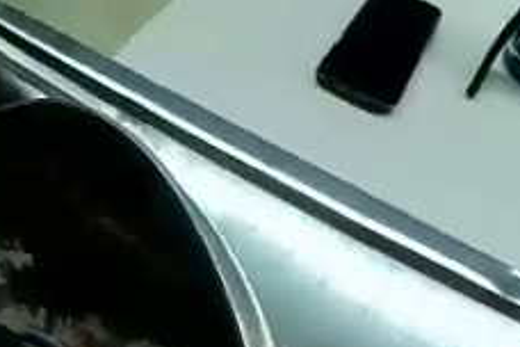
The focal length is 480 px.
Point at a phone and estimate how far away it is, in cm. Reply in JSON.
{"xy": [370, 62], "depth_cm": 42.8}
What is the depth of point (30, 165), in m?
0.157
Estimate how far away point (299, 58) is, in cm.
43.4
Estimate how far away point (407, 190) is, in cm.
36.3
